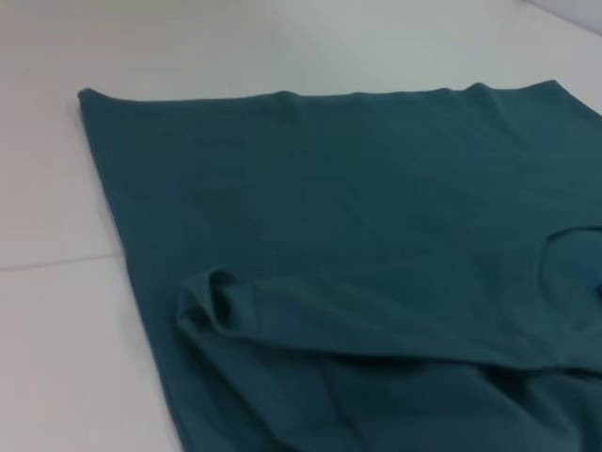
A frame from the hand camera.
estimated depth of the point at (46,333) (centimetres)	28.1
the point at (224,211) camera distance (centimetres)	38.2
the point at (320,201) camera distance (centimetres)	40.8
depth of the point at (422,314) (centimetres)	32.6
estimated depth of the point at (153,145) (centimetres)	43.8
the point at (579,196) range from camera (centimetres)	47.4
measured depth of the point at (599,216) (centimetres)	45.1
